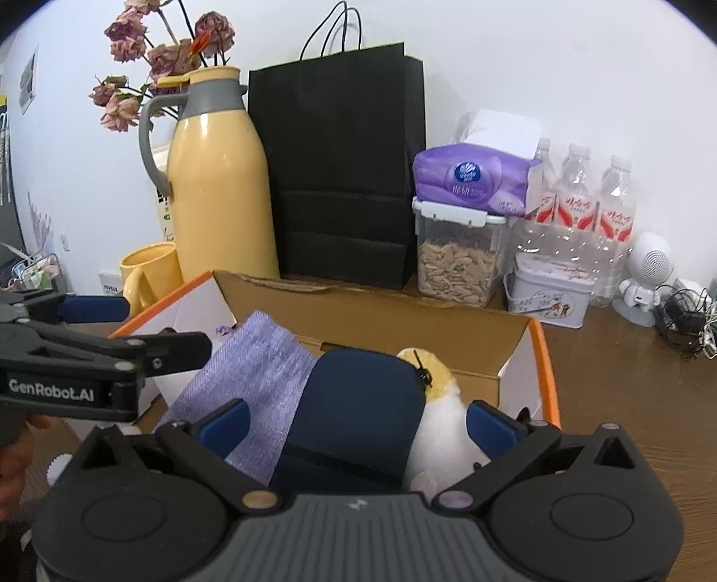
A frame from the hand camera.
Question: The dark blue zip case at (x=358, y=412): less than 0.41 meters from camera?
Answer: yes

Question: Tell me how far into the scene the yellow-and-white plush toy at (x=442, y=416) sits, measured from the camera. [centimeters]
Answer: about 19 centimeters

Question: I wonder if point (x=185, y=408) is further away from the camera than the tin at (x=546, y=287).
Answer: no

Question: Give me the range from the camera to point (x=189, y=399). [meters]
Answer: about 0.21 meters

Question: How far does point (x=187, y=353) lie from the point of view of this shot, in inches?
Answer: about 5 inches

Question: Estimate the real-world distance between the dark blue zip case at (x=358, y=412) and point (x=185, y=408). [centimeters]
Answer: about 13 centimeters

